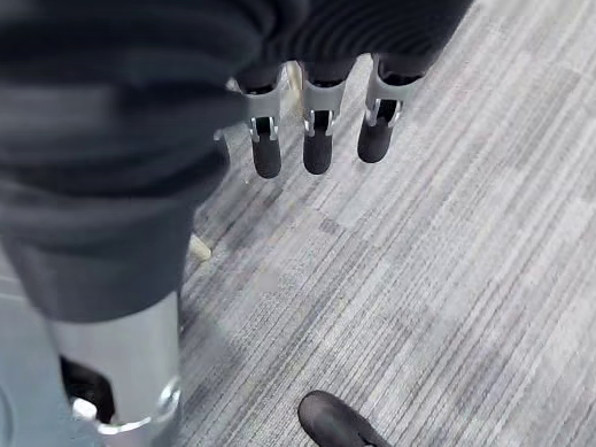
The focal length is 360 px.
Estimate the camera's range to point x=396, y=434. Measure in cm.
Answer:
around 53.0 centimetres
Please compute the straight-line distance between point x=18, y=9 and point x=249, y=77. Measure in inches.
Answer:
around 4.0 inches
